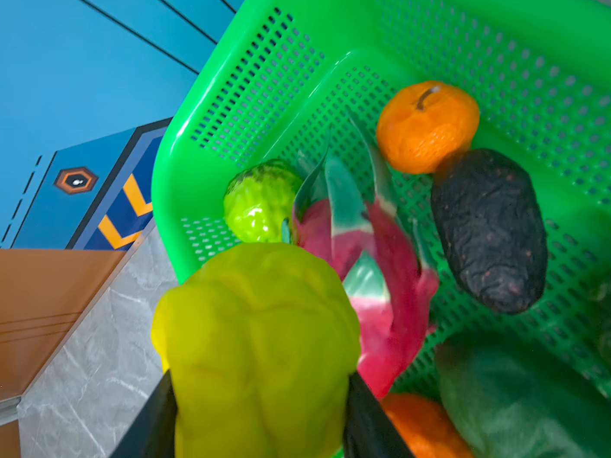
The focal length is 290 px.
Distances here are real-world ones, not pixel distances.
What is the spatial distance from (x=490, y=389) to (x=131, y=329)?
45.3cm

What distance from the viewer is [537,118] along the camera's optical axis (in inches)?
6.97

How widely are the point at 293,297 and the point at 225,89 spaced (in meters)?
0.22

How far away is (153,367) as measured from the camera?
0.39m

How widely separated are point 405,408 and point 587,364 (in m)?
0.10

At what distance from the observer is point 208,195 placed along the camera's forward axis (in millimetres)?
290

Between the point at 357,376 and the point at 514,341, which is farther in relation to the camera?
the point at 514,341

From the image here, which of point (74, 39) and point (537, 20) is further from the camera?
point (74, 39)

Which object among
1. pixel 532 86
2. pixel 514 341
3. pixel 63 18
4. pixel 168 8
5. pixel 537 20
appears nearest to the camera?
pixel 537 20

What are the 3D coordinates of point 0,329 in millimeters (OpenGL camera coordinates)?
(-537, -167, -452)

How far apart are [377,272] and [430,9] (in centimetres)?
14.6

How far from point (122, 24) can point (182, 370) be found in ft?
0.99

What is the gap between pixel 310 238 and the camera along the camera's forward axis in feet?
0.62

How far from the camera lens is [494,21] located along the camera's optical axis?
148 millimetres

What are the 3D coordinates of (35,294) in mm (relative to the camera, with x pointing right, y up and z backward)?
(-452, -103, -435)

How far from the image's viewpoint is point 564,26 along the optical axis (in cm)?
13.1

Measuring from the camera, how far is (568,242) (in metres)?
0.20

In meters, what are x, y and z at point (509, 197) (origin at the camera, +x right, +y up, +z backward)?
(0.107, 0.016, -0.171)

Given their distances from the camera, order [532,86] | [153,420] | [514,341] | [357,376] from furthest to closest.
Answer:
[514,341] → [532,86] → [357,376] → [153,420]

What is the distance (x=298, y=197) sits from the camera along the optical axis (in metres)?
0.21

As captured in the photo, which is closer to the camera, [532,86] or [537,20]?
[537,20]

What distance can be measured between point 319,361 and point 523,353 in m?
0.15

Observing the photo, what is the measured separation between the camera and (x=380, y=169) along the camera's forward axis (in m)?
0.21
